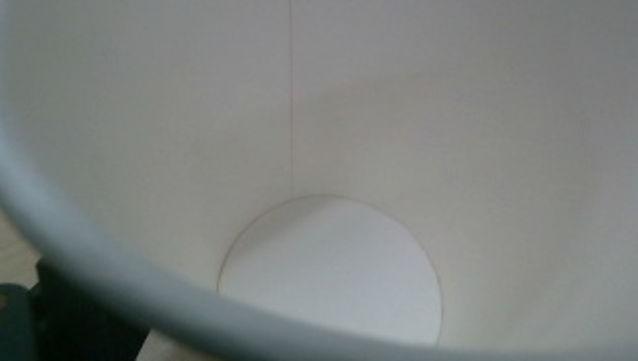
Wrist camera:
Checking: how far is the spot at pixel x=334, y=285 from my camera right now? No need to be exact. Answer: Seen from the camera, the spot at pixel x=334, y=285 lies at a depth of 4 inches.
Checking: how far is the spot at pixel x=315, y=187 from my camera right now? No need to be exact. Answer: Seen from the camera, the spot at pixel x=315, y=187 lies at a depth of 5 inches.
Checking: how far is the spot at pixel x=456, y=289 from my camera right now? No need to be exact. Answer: Seen from the camera, the spot at pixel x=456, y=289 lies at a depth of 4 inches.
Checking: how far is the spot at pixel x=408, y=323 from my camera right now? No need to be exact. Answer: Seen from the camera, the spot at pixel x=408, y=323 lies at a depth of 4 inches.
